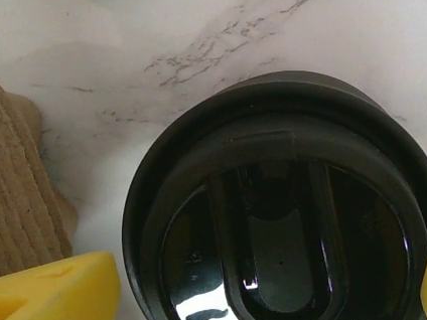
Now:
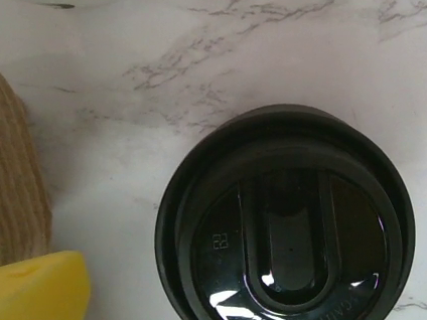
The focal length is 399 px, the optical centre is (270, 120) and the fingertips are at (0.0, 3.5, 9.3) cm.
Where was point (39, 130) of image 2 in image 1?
[56, 136]
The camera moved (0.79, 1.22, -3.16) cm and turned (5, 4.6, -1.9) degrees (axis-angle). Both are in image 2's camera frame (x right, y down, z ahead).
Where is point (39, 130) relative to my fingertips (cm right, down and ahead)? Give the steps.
In image 1: (56, 136)
Lens distortion: small
Corrected for the turn = (56, 136) rotated by (-5, -4.6, 1.9) degrees = (10, 165)
Shift in y = 165 − 130 = 35 px
Pixels from centre = 165 − 120 = 45 px
Depth = (focal length × move down − pixels from centre × move ahead) / shift = (399 × 1.22 − 45 × (-3.16)) / 35 = (486.78 − (-142.2)) / 35 = 628.98 / 35 = 18.0 cm
Right of the camera = (x − centre x) × depth / focal length = (39 − 270) × 18.0 / 399 = -10.4 cm
Down from the camera = (y − centre y) × depth / focal length = (130 − 120) × 18.0 / 399 = 0.5 cm
From the fingertips = (right, down, depth) − fingertips = (-10.4, 0.5, 18.0) − (0.0, 3.5, 9.3) = (-10.4, -3.0, 8.7) cm
Between the fingers? no
